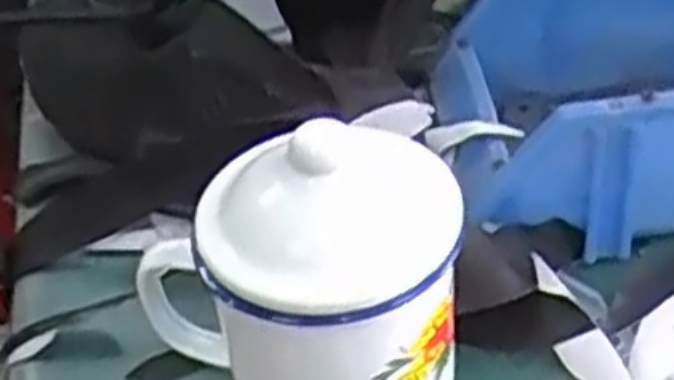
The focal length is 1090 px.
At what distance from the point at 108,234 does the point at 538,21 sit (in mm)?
215

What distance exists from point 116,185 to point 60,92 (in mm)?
97

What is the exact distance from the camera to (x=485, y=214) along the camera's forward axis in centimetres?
43.1

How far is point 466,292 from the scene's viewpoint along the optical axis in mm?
400

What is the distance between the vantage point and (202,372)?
0.42 m

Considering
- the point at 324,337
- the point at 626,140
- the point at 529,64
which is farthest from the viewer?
the point at 529,64

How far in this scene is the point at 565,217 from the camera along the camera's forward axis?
17.34 inches

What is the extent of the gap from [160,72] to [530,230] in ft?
0.61

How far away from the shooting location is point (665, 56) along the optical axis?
0.53 m

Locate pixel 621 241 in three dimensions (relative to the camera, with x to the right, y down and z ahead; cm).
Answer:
(11.7, 2.1, 44.0)

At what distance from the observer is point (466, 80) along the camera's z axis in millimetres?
487

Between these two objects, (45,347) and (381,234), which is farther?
(45,347)

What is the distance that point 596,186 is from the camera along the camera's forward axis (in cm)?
42.4

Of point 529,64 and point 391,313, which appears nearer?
point 391,313

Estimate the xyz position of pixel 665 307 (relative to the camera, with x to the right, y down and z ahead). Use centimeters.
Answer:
(12.9, 4.6, 41.9)

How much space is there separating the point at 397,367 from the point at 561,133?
118 millimetres

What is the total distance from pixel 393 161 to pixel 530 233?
11.7cm

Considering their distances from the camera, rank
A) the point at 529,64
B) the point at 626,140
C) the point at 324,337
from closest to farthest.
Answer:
the point at 324,337 → the point at 626,140 → the point at 529,64

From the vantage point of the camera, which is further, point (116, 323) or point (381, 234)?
point (116, 323)

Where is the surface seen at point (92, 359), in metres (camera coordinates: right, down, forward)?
(-0.096, 0.066, 0.436)

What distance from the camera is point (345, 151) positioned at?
0.34 meters

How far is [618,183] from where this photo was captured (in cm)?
42.3

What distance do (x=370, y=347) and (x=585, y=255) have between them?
0.14 metres
